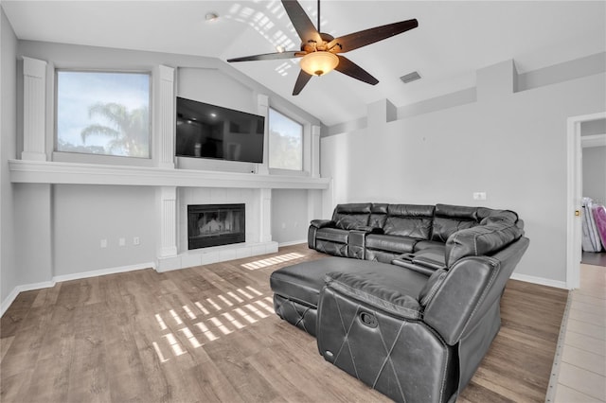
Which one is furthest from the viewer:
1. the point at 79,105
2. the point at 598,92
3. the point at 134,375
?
the point at 79,105

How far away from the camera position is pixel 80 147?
352cm

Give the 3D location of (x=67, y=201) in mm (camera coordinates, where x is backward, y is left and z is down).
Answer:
(-3422, 3104, 6)

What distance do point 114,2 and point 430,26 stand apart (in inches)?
147

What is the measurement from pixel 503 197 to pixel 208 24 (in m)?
4.72

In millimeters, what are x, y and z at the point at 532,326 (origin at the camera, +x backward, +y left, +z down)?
(-2201, -1949, 1065)

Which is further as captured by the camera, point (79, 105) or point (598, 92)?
point (79, 105)

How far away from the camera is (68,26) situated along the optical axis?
304cm

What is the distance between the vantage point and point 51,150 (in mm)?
3311

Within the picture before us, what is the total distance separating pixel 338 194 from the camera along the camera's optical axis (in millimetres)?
6051

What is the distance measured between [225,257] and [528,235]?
4.40m

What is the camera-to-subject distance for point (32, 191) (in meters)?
3.08

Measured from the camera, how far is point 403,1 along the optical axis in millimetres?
3066

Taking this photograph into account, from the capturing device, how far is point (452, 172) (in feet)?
13.6

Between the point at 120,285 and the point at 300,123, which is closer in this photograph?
the point at 120,285

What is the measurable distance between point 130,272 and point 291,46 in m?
4.18

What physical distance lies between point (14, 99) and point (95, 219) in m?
1.60

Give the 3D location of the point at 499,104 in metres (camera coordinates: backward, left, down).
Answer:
(-3.64, -2.76, -1.36)

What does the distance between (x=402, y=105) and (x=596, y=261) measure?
4.12 m

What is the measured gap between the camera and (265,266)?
4.05 metres

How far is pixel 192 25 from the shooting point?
11.5 feet

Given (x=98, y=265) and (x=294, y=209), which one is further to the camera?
(x=294, y=209)

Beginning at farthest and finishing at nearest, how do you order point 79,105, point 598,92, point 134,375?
point 79,105 > point 598,92 > point 134,375
